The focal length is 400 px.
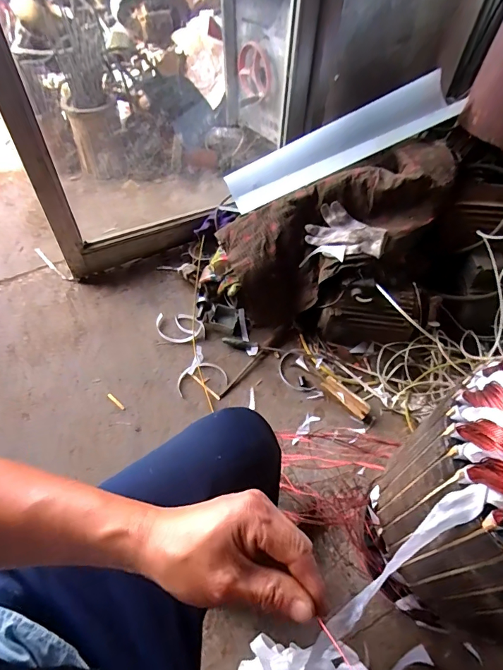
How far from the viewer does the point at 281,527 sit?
0.867ft

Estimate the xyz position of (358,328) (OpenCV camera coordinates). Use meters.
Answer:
(0.281, -0.018, 1.038)

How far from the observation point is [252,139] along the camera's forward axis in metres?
1.545

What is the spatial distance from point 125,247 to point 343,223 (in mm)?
665

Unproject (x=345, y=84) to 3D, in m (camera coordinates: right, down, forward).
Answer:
(0.281, -0.751, 1.181)

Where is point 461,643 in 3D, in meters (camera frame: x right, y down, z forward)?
(0.388, 0.569, 0.736)

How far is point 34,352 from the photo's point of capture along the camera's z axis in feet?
3.484

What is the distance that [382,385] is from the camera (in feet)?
3.354

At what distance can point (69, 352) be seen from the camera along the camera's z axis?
3.516 feet

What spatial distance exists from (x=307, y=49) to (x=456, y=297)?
0.747 metres

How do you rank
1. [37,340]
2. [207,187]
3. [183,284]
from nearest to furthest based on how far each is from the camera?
[37,340], [183,284], [207,187]

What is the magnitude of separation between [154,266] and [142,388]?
0.454 meters

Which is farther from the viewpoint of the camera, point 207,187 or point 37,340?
point 207,187

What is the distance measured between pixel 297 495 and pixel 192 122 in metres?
1.117

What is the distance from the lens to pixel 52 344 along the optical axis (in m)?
1.077

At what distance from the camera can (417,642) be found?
713 millimetres

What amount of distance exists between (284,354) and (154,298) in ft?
1.390

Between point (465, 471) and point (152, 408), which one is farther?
point (152, 408)

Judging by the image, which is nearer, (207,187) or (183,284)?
(183,284)

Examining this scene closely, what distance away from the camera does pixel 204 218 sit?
1.226m

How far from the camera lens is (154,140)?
100.9 cm

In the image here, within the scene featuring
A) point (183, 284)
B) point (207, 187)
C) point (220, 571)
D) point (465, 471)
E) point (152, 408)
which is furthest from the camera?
point (207, 187)

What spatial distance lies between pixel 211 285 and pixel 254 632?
0.790m
